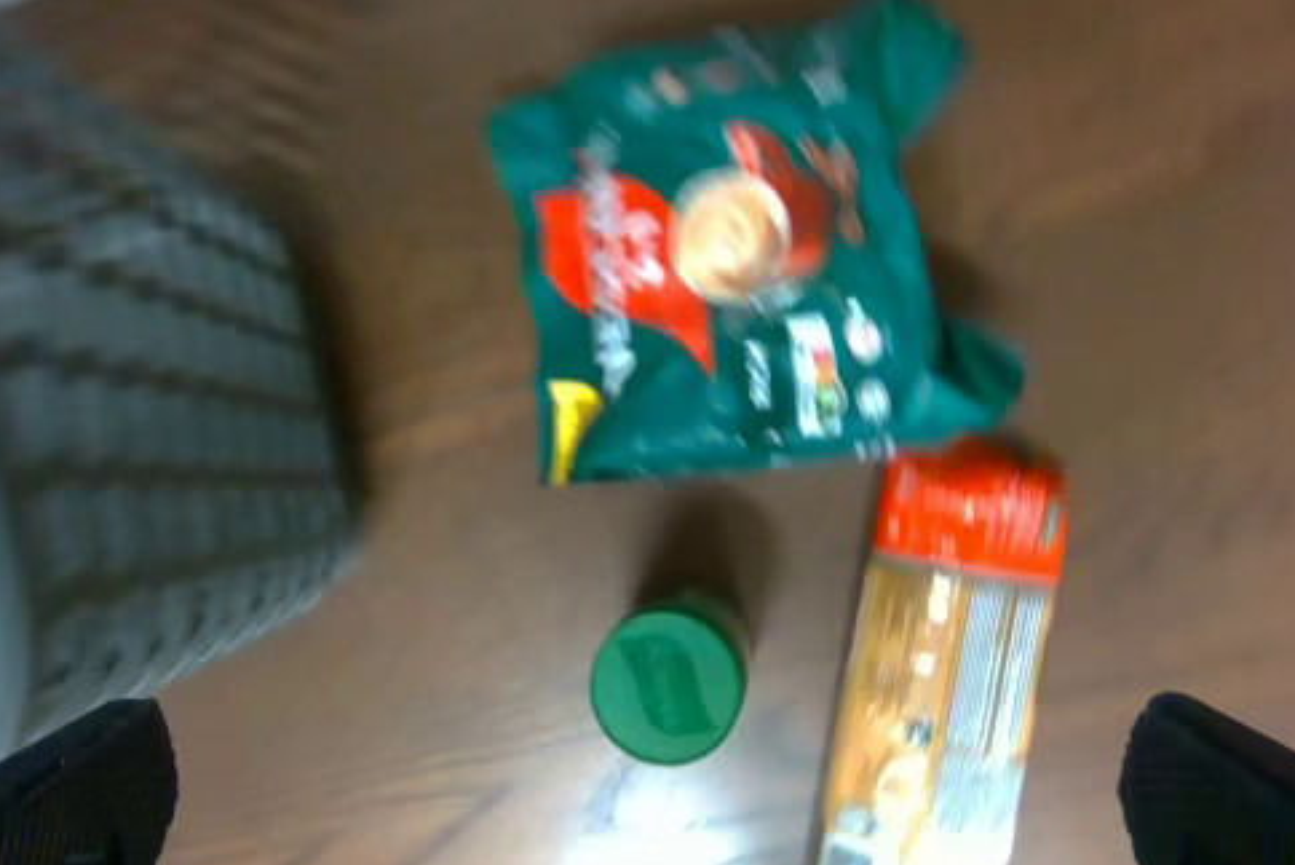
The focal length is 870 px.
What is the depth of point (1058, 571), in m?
0.390
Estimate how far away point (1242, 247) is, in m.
0.406
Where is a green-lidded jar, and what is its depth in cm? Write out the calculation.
Pixel: (672, 657)
Edge pixels: (670, 601), (670, 764)
Apparent span = 764 - 601 = 163 px
Physical span ≈ 6.9 cm
Distance from the camera = focal length × physical span / apparent span = 870 × 6.9 / 163 = 36.8 cm
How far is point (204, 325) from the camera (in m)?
0.353
